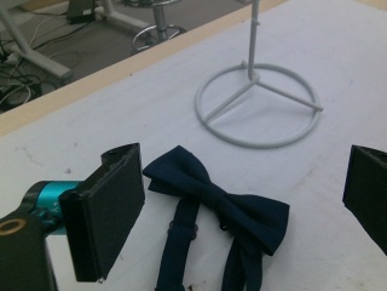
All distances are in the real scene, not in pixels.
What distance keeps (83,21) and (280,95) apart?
199.2 cm

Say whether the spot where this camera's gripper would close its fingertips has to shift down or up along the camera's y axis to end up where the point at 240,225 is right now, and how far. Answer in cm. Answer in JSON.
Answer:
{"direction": "down", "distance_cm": 4.8}

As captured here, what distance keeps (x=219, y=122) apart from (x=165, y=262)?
0.148 metres

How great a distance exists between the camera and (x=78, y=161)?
0.856ft

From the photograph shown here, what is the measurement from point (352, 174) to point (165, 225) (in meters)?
0.150

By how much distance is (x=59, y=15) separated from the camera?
198.4cm

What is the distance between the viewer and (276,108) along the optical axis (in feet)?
0.925

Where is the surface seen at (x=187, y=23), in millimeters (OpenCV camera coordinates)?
(-42, -813, 1763)

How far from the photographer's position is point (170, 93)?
1.025 feet

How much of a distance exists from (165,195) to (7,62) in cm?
177.4

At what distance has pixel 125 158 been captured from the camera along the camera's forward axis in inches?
3.48

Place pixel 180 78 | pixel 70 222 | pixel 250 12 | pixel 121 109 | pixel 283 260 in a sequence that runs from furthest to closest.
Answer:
pixel 250 12, pixel 180 78, pixel 121 109, pixel 283 260, pixel 70 222

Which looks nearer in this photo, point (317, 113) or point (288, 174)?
point (288, 174)

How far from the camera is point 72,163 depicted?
0.854ft

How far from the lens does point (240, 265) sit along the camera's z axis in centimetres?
17.5

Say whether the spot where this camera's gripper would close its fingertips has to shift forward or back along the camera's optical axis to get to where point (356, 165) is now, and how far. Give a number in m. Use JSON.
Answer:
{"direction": "back", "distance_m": 0.020}

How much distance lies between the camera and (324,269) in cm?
17.5

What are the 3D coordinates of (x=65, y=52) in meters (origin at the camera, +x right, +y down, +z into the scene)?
(-0.760, -0.555, 1.642)

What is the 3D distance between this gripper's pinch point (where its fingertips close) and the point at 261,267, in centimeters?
10.1

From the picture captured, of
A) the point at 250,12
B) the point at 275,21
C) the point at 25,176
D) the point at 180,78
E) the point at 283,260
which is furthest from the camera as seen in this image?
the point at 250,12

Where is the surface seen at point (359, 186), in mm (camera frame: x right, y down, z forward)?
(60, 15, 89)

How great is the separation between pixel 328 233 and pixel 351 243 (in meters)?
0.017

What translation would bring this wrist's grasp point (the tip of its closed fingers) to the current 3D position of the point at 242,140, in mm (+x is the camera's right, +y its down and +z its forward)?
(27, -13, 139)

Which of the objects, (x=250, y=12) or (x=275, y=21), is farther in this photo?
(x=250, y=12)

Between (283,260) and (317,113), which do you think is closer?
(283,260)

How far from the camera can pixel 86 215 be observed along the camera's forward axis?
67 mm

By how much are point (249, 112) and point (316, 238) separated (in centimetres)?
14.4
